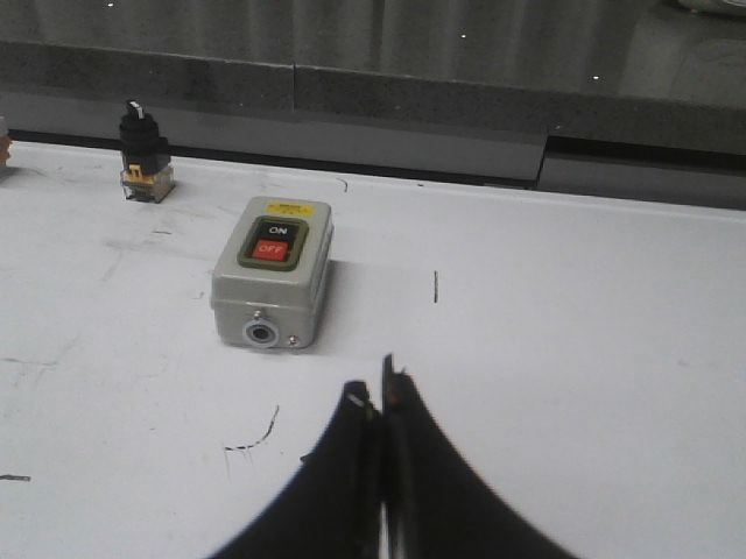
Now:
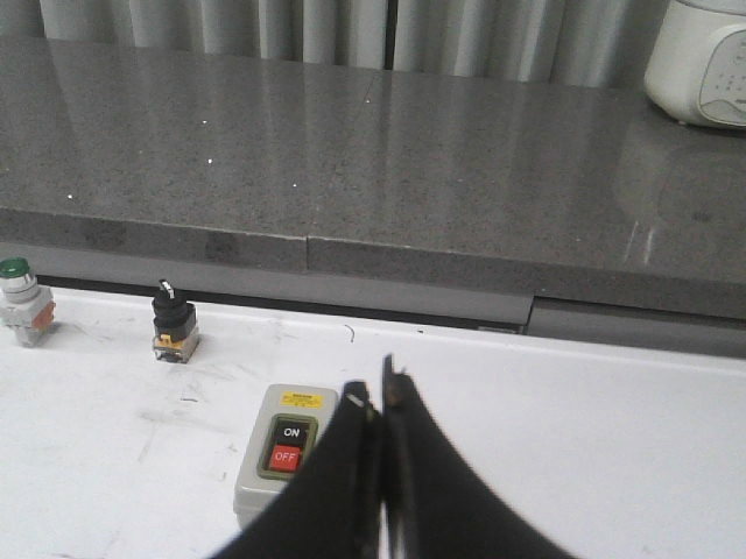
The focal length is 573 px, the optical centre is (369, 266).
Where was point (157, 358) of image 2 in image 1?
[127, 197]
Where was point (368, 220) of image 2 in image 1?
[364, 58]
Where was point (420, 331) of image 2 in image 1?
[420, 185]
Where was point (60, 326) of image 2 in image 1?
[17, 170]
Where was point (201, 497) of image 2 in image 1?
[174, 312]
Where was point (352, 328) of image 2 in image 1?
[346, 181]
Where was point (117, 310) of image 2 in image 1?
[82, 159]
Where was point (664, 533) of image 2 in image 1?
[701, 350]
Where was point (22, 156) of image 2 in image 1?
out of view
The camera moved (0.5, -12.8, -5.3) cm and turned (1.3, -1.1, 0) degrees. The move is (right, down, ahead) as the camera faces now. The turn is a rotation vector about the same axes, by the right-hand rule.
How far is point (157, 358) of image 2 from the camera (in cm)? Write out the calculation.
In image 1: (127, 197)
Lens distortion: small
With the camera's turn undone = (127, 197) rotated by (-1.3, 1.1, 0) degrees = (140, 211)
Disparity in y = 211 − 358 = -147 px
Pixels from centre = 211 − 266 = -55 px
Depth = (focal length × move down − pixels from centre × move ahead) ÷ disparity = (573 × (-12.8) − (-55) × (-5.3)) ÷ (-147) = (-7334.4 − 291.5) ÷ (-147) = -7625.9 ÷ (-147) = 51.9 cm
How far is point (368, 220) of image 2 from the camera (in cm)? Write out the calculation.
In image 1: (364, 58)
Lens distortion: small
With the camera's turn undone = (364, 58) rotated by (-1.3, 1.1, 0) degrees = (375, 73)
Disparity in y = 73 − 220 = -147 px
Pixels from centre = 73 − 266 = -193 px
Depth = (focal length × move down − pixels from centre × move ahead) ÷ disparity = (573 × (-12.8) − (-193) × (-5.3)) ÷ (-147) = (-7334.4 − 1022.9) ÷ (-147) = -8357.3 ÷ (-147) = 56.9 cm
